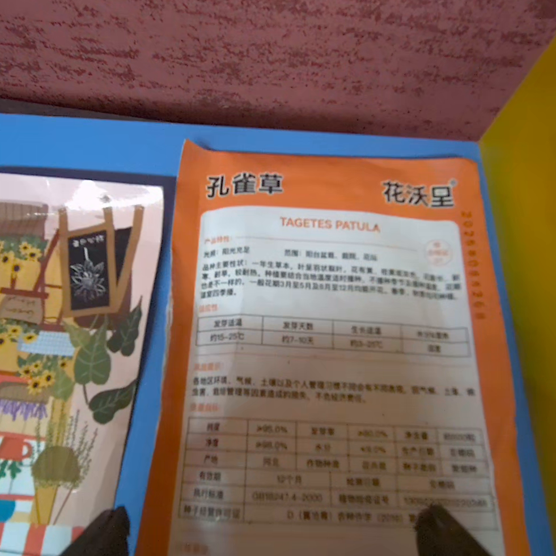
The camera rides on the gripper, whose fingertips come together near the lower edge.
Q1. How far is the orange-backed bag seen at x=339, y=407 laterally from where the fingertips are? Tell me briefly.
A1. 0.021 metres right or so.

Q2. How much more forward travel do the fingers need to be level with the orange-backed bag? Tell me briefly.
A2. 0.030 metres in the pointing direction.

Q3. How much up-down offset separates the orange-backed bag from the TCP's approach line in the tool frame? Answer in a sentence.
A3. Nudge it 0.012 metres up.

